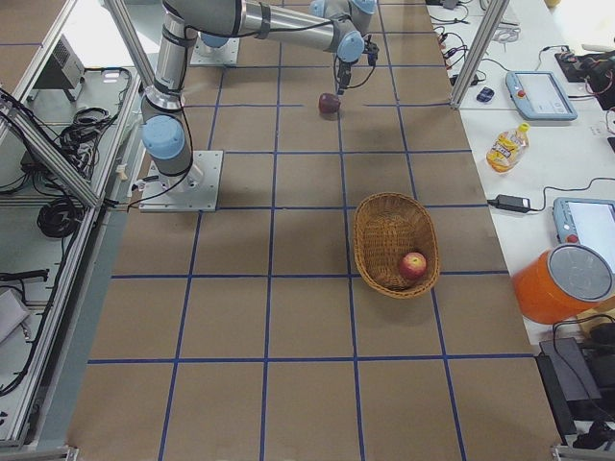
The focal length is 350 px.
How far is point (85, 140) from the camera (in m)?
2.179
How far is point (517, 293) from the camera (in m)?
1.039
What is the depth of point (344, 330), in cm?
98.1
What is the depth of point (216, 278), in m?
1.061
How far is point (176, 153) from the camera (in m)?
1.045
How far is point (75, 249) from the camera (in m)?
1.849
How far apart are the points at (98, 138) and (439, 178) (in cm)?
204.3
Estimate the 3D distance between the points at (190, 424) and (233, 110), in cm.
108.3
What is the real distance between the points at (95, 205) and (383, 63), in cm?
169.2
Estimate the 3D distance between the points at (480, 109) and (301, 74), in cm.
78.5
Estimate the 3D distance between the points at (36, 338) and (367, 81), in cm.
188.5
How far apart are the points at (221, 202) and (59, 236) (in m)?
1.230
